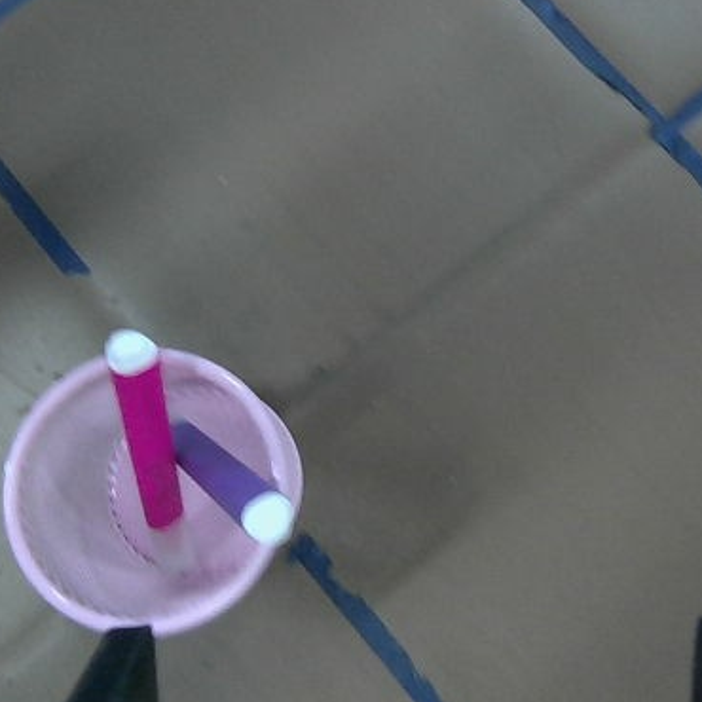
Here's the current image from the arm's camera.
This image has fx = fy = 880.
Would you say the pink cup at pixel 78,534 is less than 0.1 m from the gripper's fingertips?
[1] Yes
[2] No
[2]
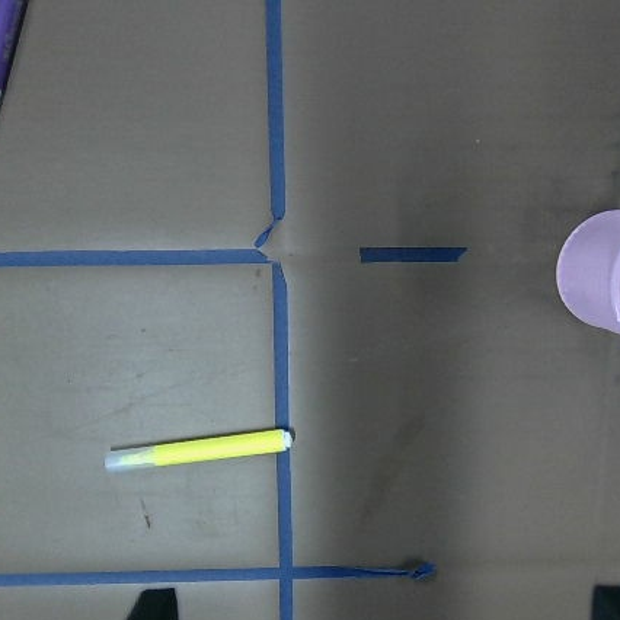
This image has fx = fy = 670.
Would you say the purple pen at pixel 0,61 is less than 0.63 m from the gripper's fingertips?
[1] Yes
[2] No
[1]
